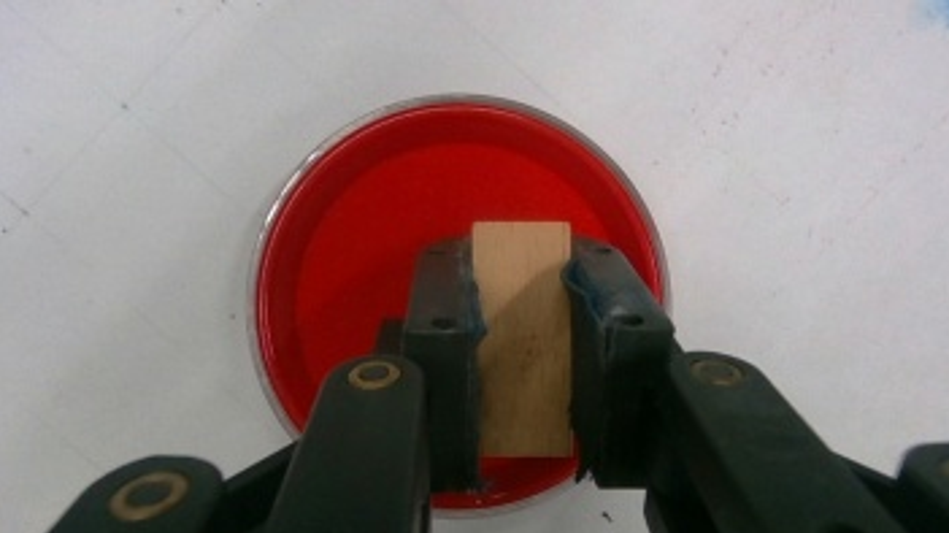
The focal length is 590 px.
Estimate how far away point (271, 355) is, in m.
0.107
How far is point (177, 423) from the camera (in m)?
0.121
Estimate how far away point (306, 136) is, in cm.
12.2
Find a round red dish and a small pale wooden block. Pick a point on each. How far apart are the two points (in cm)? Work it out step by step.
Round red dish: pixel (447, 163), depth ≈ 11.0 cm
Small pale wooden block: pixel (520, 250), depth ≈ 9.5 cm
Gap across the image ≈ 2.2 cm
Depth gap = 11.0 - 9.5 = 1.5 cm
Distance = √(gap across the image² + depth gap²) = √(2.2² + 1.5²) = 2.7 cm
